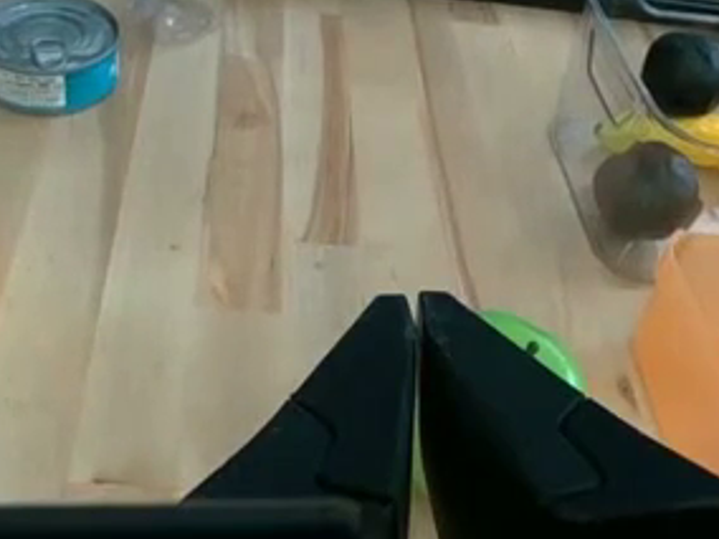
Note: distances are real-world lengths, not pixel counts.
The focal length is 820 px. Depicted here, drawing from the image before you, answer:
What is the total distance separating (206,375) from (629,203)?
24.8 centimetres

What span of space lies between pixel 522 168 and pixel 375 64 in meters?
0.131

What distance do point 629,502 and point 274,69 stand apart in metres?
0.513

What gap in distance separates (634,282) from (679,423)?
10.9 centimetres

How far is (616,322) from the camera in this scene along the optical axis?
447 millimetres

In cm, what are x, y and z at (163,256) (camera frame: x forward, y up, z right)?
(42.1, 0.7, -10.0)

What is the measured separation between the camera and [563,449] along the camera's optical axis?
0.222ft

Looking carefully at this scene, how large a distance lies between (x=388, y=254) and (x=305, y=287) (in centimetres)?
5.3

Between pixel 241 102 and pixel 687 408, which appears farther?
pixel 241 102

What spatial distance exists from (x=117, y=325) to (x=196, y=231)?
0.071m

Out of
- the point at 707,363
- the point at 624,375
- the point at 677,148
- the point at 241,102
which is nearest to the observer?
the point at 707,363

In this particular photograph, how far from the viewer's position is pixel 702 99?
1.648 ft

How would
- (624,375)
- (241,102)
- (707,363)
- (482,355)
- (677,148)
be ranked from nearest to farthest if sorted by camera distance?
(482,355)
(707,363)
(624,375)
(677,148)
(241,102)

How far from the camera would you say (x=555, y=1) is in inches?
25.97

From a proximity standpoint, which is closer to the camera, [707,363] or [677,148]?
[707,363]

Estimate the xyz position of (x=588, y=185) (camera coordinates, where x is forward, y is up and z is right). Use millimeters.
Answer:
(494, 51, 137)

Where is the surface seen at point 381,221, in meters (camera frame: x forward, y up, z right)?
(0.466, 0.028, 0.012)

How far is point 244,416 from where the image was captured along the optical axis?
37.0cm

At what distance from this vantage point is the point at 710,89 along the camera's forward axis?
498 millimetres

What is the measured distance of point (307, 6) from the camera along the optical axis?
23.88 inches

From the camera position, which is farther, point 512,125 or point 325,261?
point 512,125

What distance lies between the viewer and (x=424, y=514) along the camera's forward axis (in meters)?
0.355

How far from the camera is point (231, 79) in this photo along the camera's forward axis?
20.85 inches
